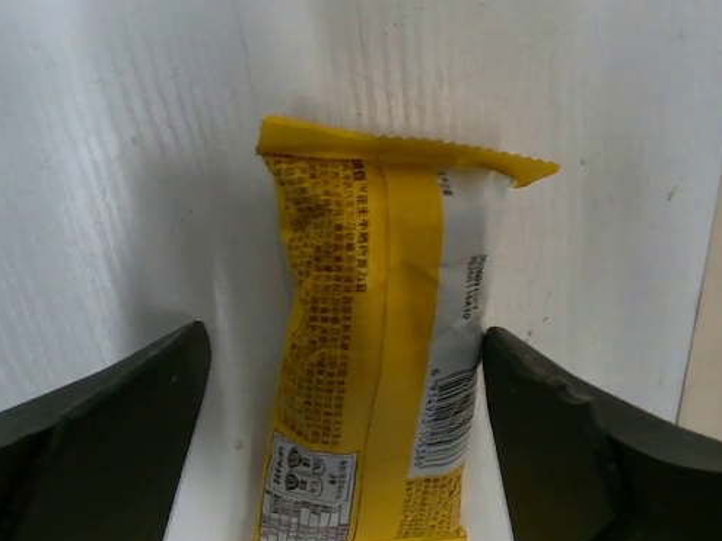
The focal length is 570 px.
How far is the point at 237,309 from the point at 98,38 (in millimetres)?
71

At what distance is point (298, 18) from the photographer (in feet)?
0.435

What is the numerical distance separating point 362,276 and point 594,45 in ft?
0.278

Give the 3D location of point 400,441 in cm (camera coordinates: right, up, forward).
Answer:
(1.0, -4.2, 14.0)

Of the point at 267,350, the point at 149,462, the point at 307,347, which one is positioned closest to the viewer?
the point at 149,462

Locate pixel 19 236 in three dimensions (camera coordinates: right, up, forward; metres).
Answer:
(-0.082, 0.008, 0.138)

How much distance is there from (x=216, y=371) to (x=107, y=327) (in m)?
0.030

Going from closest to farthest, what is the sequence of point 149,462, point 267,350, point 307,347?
point 149,462 → point 307,347 → point 267,350

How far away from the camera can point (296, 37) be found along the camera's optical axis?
13.4cm

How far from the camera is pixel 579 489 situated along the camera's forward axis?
0.082 meters

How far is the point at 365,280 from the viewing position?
0.122 meters

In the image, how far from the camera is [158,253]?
0.469ft

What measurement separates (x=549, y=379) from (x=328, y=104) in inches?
3.20

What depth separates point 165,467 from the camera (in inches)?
4.68

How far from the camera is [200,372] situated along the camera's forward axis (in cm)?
14.3

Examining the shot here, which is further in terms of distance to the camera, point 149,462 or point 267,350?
point 267,350

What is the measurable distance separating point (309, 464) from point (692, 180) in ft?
0.419

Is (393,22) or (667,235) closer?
(393,22)

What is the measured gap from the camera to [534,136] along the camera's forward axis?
147 mm

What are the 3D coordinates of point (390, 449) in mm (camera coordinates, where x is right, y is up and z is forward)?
(7, -44, 140)

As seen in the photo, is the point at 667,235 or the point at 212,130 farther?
the point at 667,235

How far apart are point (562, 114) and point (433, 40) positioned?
38 mm

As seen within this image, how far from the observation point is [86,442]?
85mm
